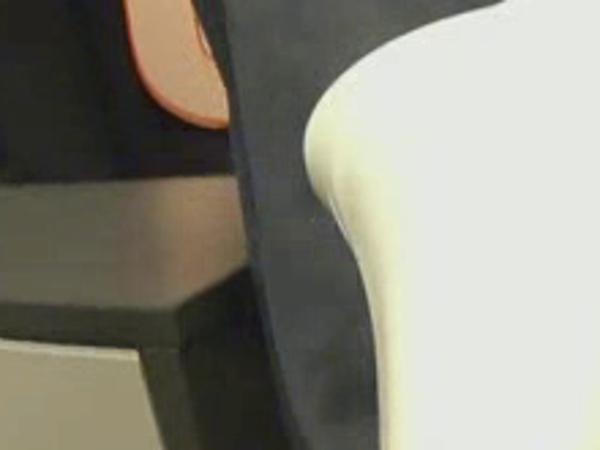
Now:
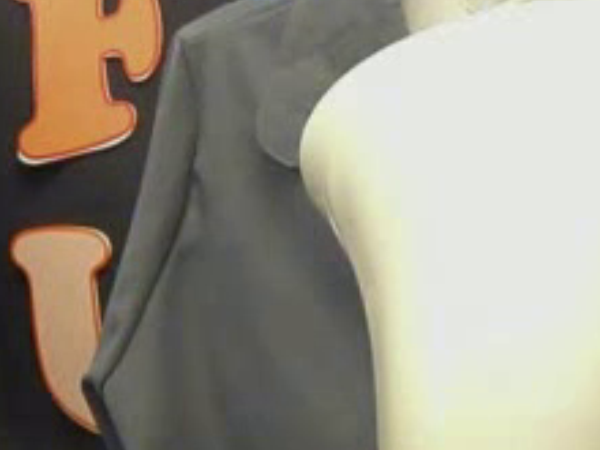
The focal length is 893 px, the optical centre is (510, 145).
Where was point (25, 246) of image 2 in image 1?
out of view
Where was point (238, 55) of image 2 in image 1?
out of view
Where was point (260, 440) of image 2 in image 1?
out of view
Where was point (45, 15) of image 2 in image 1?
out of view
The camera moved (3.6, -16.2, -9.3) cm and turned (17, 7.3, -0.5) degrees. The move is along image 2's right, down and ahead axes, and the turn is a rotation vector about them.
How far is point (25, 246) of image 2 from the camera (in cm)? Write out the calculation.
Match in image 1: out of view, so can't triangulate
Estimated depth ≈ 104.4 cm
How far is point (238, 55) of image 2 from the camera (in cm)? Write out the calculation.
Match in image 1: out of view, so can't triangulate
Estimated depth ≈ 45.0 cm
